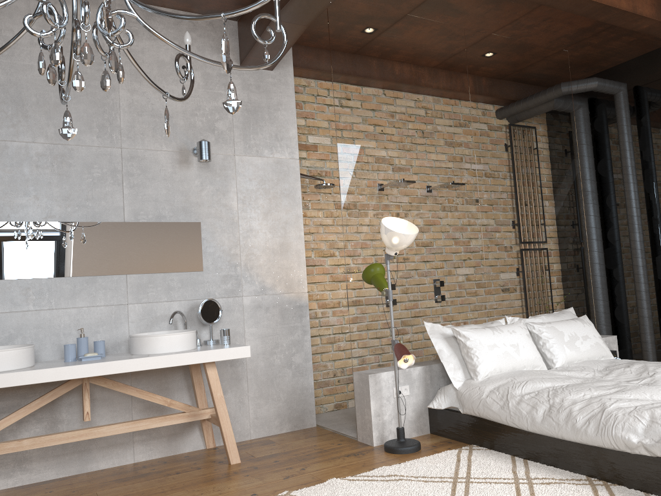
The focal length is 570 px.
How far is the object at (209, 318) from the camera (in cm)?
424.3
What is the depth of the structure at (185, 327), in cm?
412.0
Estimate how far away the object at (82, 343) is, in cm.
375.2
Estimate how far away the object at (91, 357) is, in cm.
364.2
